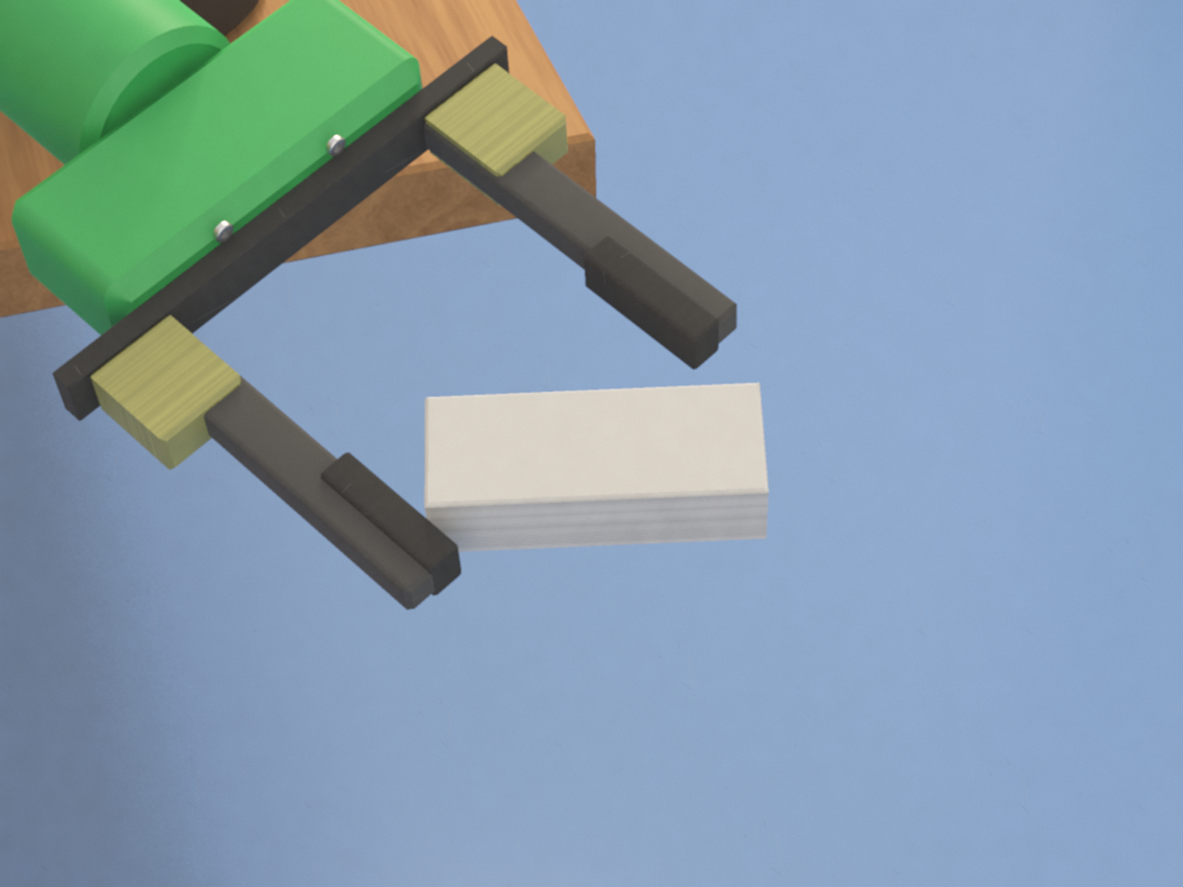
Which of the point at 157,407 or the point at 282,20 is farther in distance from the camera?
the point at 282,20

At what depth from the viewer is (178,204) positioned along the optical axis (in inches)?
22.31

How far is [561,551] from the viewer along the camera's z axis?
1800 millimetres

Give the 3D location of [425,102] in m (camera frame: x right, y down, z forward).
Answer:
(-0.039, -0.079, 0.589)

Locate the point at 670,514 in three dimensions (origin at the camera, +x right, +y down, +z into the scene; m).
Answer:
(0.017, 0.015, 0.532)

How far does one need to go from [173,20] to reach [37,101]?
3.7cm

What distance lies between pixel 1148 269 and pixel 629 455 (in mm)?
1583

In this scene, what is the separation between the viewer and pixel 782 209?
211.7 cm

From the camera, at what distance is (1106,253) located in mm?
2062

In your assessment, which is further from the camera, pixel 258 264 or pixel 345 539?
pixel 258 264

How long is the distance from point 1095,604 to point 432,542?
1285 millimetres

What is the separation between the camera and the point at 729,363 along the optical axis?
1961 millimetres

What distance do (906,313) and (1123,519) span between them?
0.916ft

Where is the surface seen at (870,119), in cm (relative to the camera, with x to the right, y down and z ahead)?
(24.5, -28.3, 221.9)

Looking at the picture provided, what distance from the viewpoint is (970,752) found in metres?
1.646

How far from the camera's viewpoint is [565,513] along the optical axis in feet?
1.739

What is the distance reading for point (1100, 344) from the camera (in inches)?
77.59

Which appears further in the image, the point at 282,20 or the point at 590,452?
the point at 282,20

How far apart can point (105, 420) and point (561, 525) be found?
143.3cm

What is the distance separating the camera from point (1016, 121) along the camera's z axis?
2213mm

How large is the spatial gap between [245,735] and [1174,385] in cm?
75.8
